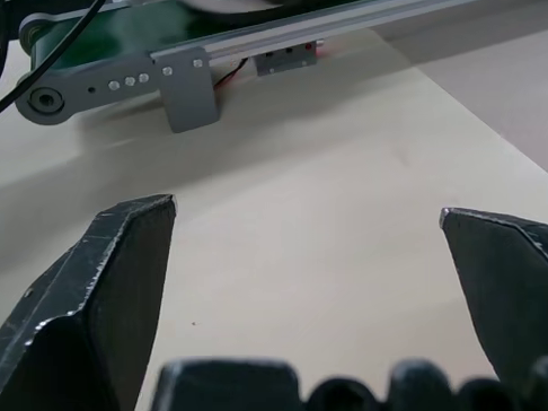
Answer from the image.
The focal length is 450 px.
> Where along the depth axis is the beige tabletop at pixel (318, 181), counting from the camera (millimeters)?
Roughly 319 millimeters from the viewpoint.
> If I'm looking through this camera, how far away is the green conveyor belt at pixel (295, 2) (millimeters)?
Its depth is about 360 millimeters.
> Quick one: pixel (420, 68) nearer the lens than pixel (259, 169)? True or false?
false
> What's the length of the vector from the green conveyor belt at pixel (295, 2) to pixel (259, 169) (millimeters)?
Around 145 millimeters, point to point.
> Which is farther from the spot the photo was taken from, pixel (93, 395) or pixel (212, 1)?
The more distant is pixel (212, 1).
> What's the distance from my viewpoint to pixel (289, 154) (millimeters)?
Looks like 341 millimeters.
